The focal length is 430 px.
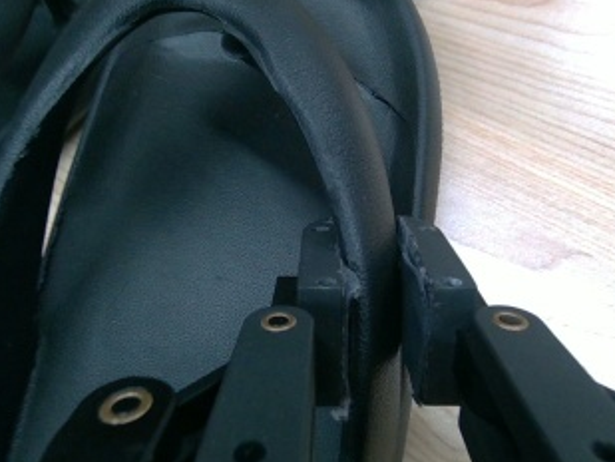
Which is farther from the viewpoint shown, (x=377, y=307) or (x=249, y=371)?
(x=377, y=307)

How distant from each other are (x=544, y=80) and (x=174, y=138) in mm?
142

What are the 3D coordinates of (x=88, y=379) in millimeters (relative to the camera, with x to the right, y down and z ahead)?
(-72, 49, 146)

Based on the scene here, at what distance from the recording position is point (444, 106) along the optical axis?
165 millimetres

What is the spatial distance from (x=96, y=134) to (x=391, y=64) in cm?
11.5

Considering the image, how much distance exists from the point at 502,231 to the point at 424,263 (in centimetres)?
8.0

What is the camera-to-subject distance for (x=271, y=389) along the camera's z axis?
0.186 feet

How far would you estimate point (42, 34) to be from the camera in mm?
198

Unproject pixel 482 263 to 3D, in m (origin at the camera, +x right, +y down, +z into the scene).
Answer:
(0.059, 0.011, 0.142)

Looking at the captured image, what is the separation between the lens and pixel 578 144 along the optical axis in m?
0.149

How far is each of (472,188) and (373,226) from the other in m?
0.080

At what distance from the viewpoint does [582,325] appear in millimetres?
130

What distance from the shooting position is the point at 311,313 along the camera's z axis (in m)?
0.075

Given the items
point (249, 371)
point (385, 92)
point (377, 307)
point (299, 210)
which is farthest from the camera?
point (385, 92)

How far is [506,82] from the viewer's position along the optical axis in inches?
6.40

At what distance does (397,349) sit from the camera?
0.088 m

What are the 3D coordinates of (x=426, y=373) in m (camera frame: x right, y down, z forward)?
(0.021, 0.025, 0.075)

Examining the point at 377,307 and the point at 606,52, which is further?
the point at 606,52

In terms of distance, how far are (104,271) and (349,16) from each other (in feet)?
0.453

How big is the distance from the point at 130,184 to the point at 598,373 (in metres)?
0.169

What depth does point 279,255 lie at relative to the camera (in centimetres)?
13.8

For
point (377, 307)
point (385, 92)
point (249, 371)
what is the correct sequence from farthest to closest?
point (385, 92), point (377, 307), point (249, 371)

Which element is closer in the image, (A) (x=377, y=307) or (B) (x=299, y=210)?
(A) (x=377, y=307)
